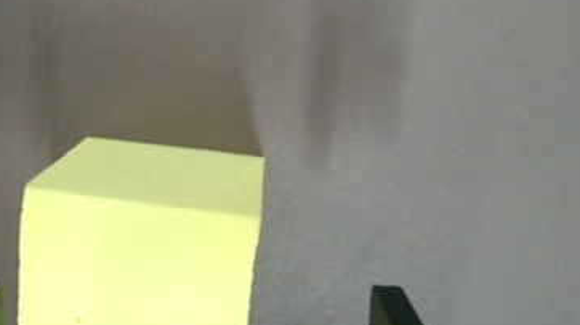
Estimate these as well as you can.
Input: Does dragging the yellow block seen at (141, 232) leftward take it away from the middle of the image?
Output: Yes
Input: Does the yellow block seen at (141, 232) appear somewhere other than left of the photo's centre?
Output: No
